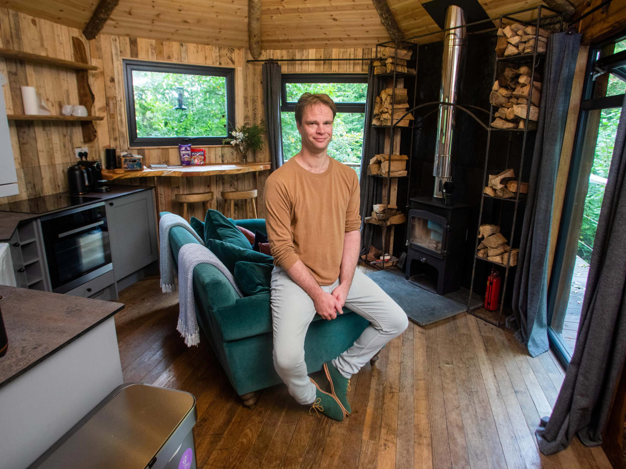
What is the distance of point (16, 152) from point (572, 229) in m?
4.07

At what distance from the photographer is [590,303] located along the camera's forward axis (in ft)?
5.88

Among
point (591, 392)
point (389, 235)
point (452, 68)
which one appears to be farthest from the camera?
point (389, 235)

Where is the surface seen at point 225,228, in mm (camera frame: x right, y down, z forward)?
(-553, -35, 2578)

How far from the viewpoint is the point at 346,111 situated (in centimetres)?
464

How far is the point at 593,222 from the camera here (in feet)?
7.87

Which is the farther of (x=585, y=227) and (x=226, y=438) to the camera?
(x=585, y=227)

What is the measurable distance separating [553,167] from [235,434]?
2394 mm

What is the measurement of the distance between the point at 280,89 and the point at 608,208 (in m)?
3.60

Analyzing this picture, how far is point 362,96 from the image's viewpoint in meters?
4.59

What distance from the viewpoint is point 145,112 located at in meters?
4.33

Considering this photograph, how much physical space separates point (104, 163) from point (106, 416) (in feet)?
11.6

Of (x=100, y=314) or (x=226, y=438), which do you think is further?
(x=226, y=438)

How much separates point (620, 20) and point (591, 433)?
199 centimetres

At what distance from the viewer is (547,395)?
223 centimetres

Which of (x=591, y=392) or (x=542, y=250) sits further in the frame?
(x=542, y=250)

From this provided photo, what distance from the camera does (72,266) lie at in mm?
2960

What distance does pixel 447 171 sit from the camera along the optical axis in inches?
136

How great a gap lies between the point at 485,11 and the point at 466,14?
15 centimetres

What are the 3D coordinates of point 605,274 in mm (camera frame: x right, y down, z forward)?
(1198, 164, 1682)

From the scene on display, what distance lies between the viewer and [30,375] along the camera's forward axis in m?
0.93

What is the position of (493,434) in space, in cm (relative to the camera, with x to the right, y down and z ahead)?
(86, 95, 195)

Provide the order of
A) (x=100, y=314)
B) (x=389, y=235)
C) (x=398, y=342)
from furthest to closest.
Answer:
1. (x=389, y=235)
2. (x=398, y=342)
3. (x=100, y=314)
